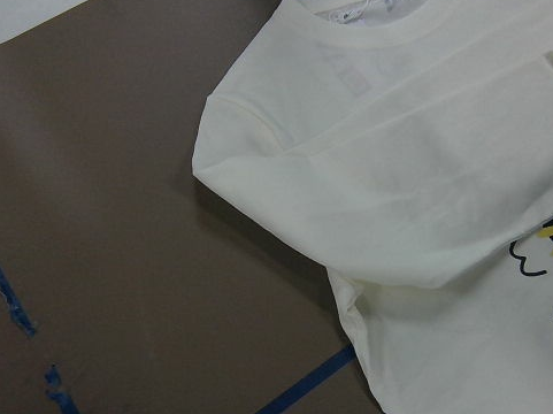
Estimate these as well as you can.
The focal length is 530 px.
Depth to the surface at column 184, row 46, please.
49.3 cm
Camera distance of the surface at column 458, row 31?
49.4 cm
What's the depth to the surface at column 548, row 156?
43.5 cm
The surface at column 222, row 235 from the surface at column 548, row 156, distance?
27.4 cm
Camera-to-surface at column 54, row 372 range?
37.6 cm
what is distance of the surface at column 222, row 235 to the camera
41.7 cm
